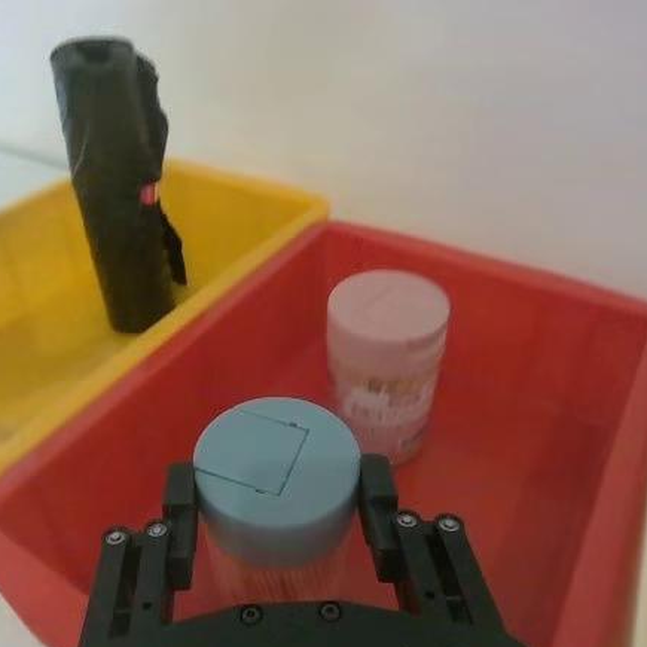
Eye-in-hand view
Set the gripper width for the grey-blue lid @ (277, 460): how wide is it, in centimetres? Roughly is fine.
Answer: Looks like 4 cm.
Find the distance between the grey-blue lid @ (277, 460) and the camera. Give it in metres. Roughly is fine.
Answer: Roughly 0.17 m.
